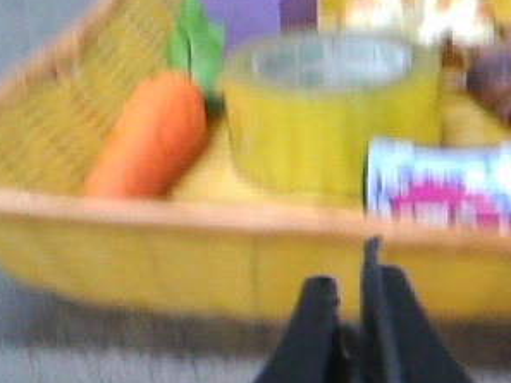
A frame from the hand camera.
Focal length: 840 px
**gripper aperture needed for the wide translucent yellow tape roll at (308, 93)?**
About 10.3 cm

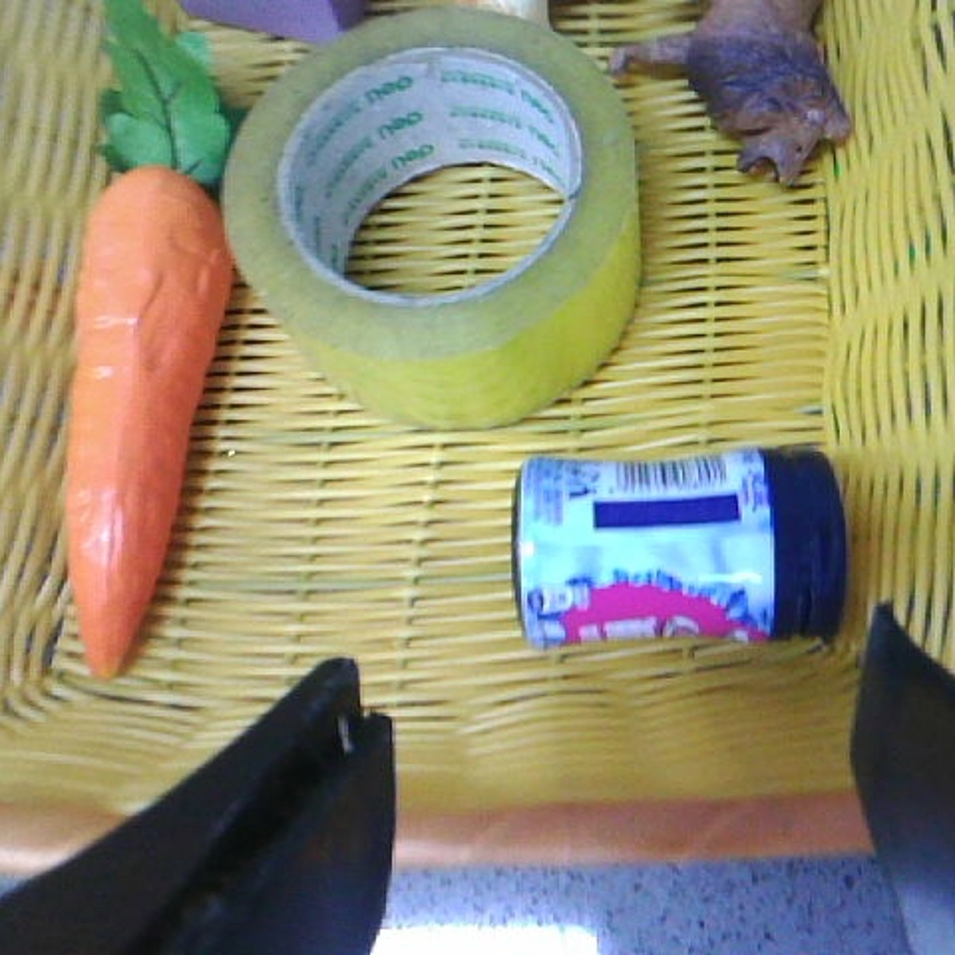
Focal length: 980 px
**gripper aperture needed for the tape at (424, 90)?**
About 11.0 cm

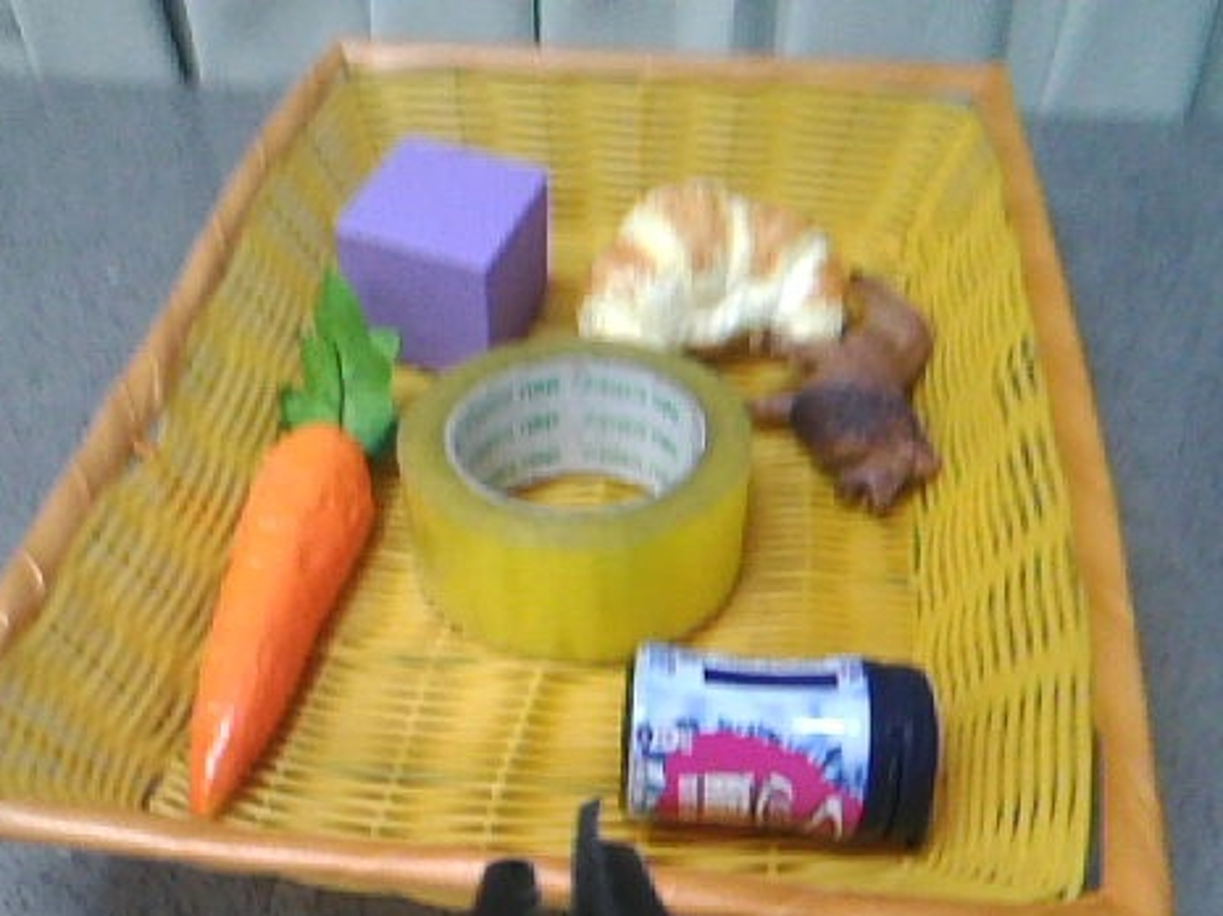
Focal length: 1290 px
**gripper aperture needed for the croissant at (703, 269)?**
About 6.1 cm

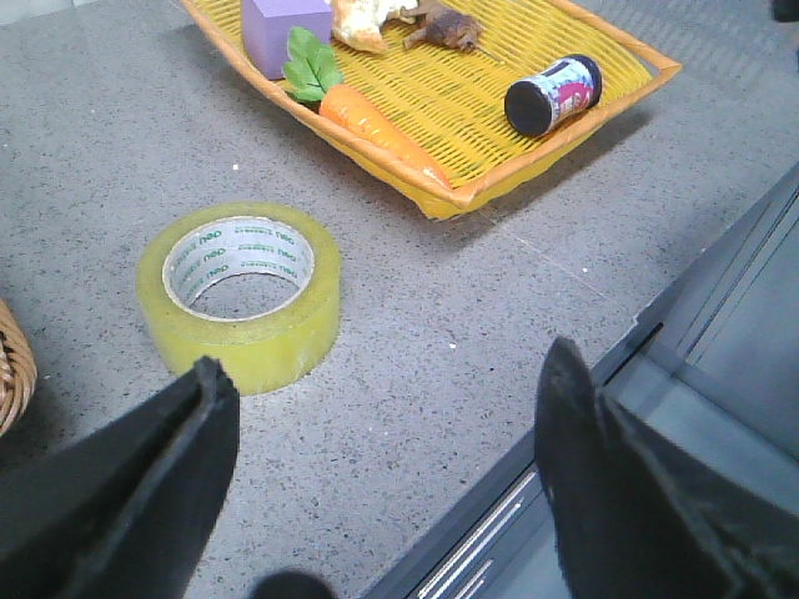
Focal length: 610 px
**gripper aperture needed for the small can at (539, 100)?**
About 4.1 cm

